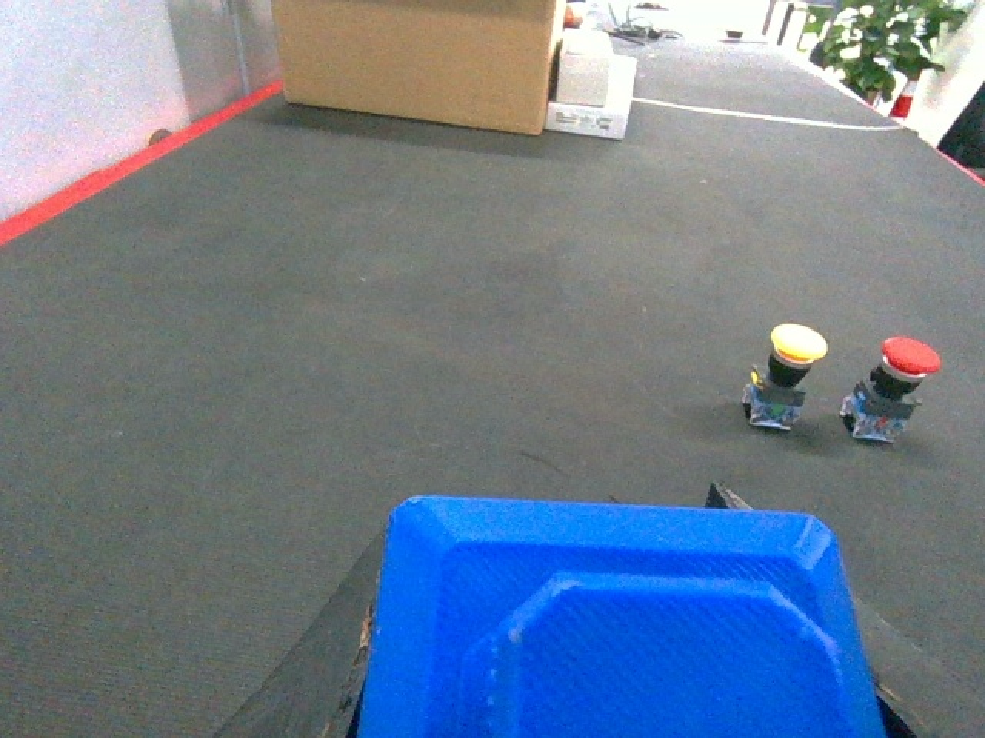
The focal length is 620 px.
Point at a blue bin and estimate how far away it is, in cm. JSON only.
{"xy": [534, 618], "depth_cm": 5.6}
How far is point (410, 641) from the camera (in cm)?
6.0
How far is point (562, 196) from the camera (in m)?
0.856
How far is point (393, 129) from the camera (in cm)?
101.7
